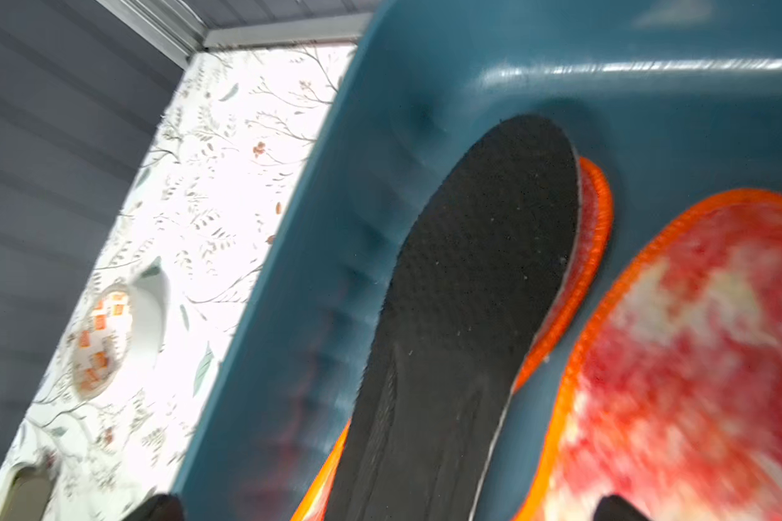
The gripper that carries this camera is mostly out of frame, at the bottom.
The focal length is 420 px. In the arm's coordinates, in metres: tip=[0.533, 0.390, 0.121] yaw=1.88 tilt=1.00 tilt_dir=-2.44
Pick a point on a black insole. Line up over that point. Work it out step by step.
Black insole: at (458, 333)
Where the gripper would land: (511, 506)
Offset right in the image ≈ -0.011 m
Offset up in the image ≈ 0.062 m
Image right, in the arm's axes = (cos(yaw), sin(yaw)) = (cos(1.88), sin(1.88)) = (-0.304, 0.953)
Image up, in the arm's axes = (-sin(yaw), cos(yaw)) = (-0.953, -0.304)
Move = offset right × image right + offset up × image up = -0.011 × (-0.304, 0.953) + 0.062 × (-0.953, -0.304) = (-0.056, -0.029) m
Goal = tip + move = (0.533, 0.390) + (-0.056, -0.029) = (0.477, 0.361) m
Length of the move = √((-0.056)² + (-0.029)²) = 0.063 m
Lined up already (within 0.02 m)? 0.063 ≥ 0.02, so no
